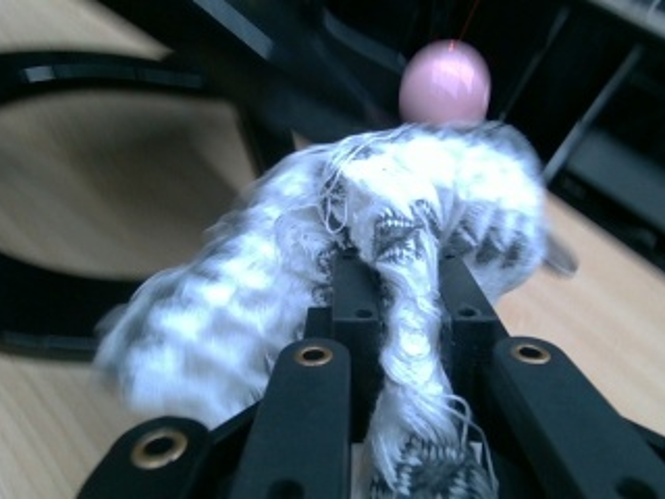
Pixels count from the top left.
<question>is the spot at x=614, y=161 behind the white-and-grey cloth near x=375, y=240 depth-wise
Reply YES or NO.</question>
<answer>YES.</answer>
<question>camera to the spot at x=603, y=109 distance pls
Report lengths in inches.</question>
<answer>54.8</answer>
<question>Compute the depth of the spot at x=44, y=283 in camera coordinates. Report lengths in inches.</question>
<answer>8.1</answer>
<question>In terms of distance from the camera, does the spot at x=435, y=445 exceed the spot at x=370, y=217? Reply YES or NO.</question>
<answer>NO.</answer>
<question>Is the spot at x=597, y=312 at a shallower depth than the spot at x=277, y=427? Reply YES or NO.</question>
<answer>NO.</answer>
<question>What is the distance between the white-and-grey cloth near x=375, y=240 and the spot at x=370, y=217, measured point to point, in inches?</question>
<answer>0.2</answer>
